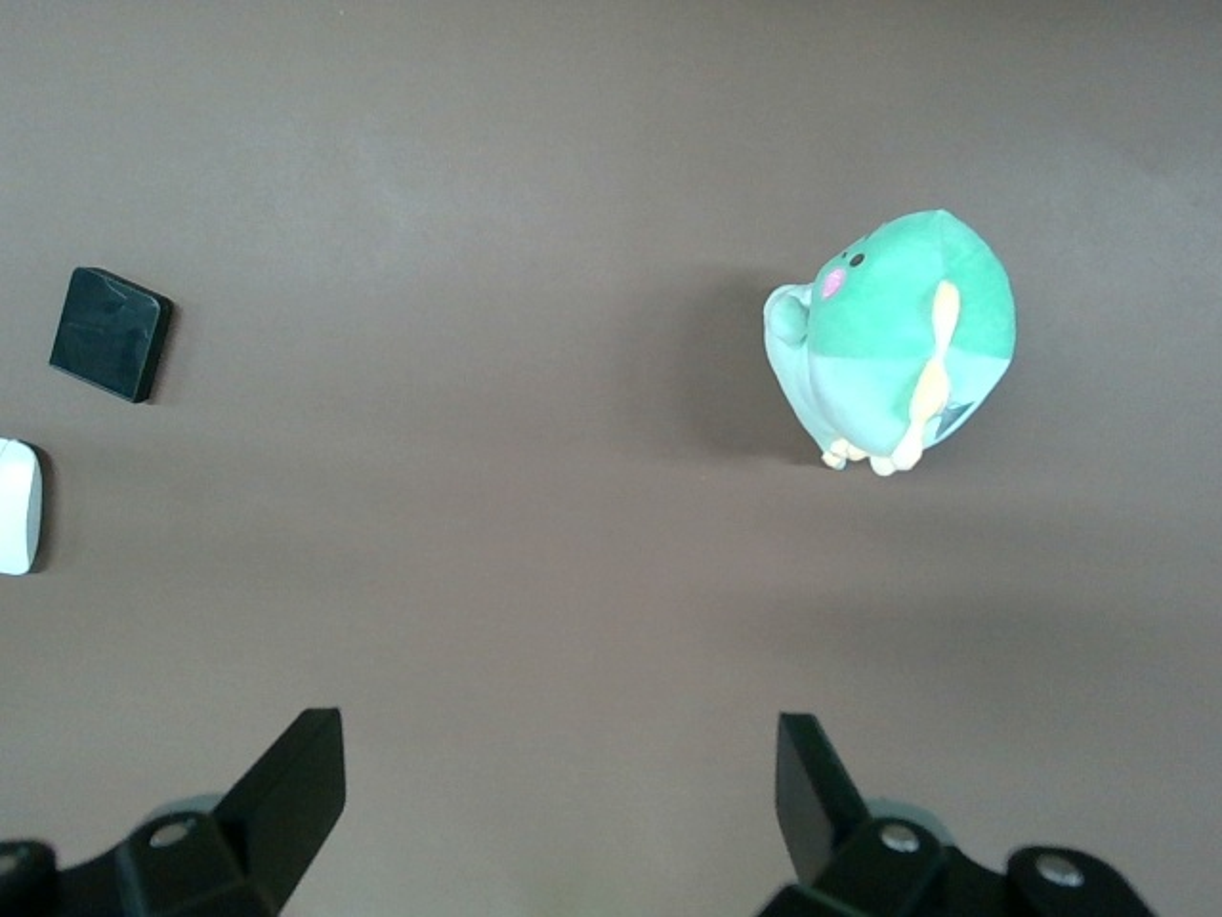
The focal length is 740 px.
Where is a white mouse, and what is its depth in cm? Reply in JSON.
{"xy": [20, 463], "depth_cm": 57.0}
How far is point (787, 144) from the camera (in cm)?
51.4
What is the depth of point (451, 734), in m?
0.601
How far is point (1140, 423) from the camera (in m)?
0.525
